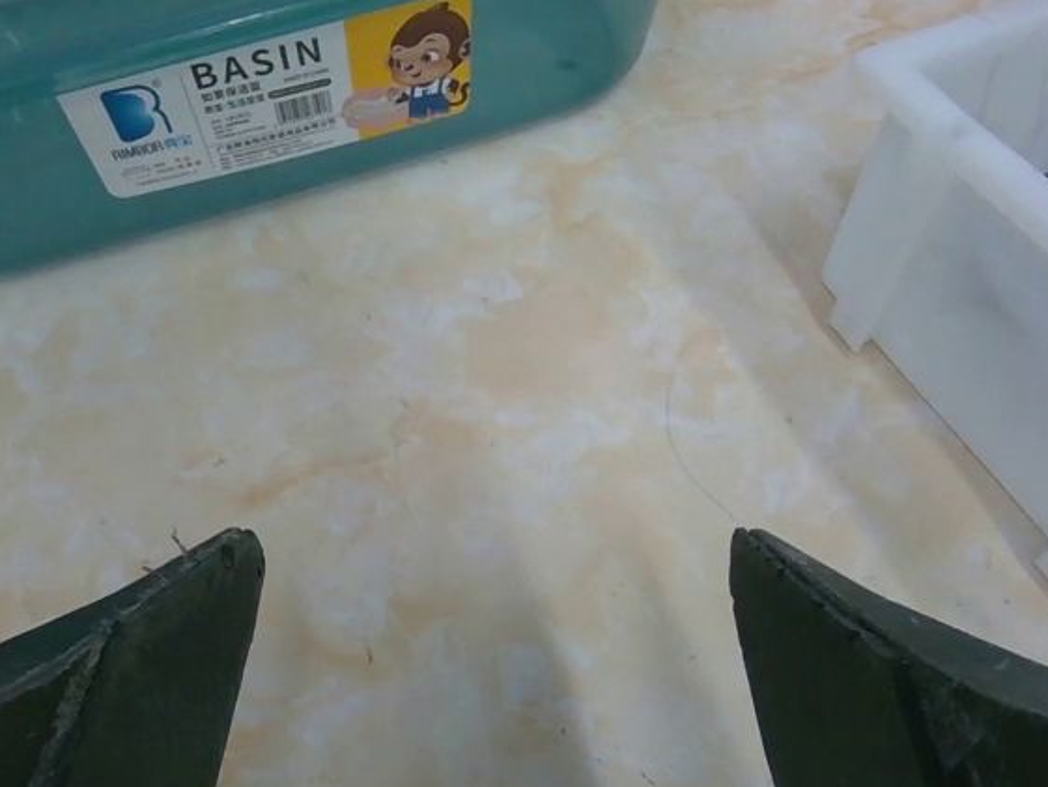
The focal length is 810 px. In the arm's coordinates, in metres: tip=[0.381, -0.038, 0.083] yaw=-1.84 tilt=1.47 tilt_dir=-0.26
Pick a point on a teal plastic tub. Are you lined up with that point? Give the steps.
Teal plastic tub: at (19, 129)
Spot straight below the gripper: (514, 671)
Offset right in the image ~ -0.134 m
Offset up in the image ~ 0.134 m
Image right, in the arm's axes = (cos(yaw), sin(yaw)) = (cos(-1.84), sin(-1.84)) = (-0.266, -0.964)
Image up, in the arm's axes = (-sin(yaw), cos(yaw)) = (0.964, -0.266)
Move = offset right * image right + offset up * image up = -0.134 * (-0.266, -0.964) + 0.134 * (0.964, -0.266) = (0.165, 0.094) m
Target = tip + move = (0.381, -0.038) + (0.165, 0.094) = (0.546, 0.056) m
Distance to move = sqrt(0.165**2 + 0.094**2) = 0.190 m
Lined up (within 0.02 m)? 0.190 >= 0.02, so no
